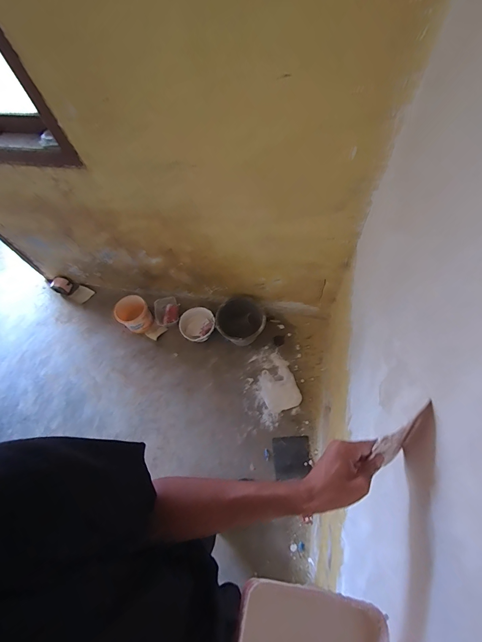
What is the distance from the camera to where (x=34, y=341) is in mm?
1788

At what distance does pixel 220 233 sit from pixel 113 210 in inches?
18.63

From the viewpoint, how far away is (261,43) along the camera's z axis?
65.8cm

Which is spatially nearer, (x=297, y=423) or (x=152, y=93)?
(x=152, y=93)

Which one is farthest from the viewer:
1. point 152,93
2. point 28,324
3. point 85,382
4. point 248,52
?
point 28,324

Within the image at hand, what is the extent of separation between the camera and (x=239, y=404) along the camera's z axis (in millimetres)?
1530

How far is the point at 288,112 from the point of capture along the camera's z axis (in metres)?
0.81

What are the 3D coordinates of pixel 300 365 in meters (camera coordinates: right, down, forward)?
(0.304, 0.227, 1.586)

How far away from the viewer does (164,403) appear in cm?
155.6

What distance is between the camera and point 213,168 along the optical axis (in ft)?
3.30

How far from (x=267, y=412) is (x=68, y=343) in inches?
46.32

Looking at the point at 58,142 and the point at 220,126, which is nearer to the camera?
the point at 220,126

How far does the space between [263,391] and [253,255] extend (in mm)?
664

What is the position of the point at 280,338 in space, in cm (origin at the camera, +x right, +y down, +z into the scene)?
(21.4, 9.2, 167.0)

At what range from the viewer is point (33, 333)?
1.82 metres

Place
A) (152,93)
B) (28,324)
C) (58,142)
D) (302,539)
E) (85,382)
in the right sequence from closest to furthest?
(152,93)
(58,142)
(302,539)
(85,382)
(28,324)

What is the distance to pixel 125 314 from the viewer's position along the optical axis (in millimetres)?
1622

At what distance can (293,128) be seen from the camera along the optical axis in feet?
2.78

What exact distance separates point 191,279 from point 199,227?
40.6 cm

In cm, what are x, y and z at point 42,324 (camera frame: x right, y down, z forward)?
(-116.1, 1.9, 182.7)

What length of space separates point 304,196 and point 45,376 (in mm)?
1615

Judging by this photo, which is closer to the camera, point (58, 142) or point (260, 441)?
point (58, 142)

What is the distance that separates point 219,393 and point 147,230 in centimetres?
84.3
